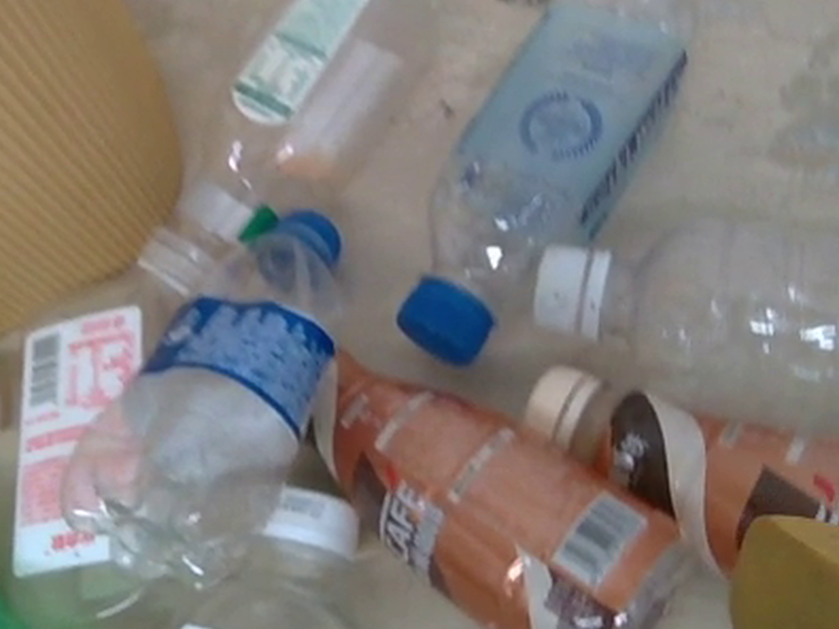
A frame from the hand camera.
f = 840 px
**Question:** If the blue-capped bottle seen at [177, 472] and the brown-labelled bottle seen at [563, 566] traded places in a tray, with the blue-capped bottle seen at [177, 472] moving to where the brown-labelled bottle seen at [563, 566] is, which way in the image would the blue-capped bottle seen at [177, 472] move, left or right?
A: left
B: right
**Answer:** B

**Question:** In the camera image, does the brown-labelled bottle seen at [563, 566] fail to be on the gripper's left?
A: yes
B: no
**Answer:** A

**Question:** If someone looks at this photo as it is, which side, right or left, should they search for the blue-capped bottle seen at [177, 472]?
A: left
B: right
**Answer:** A

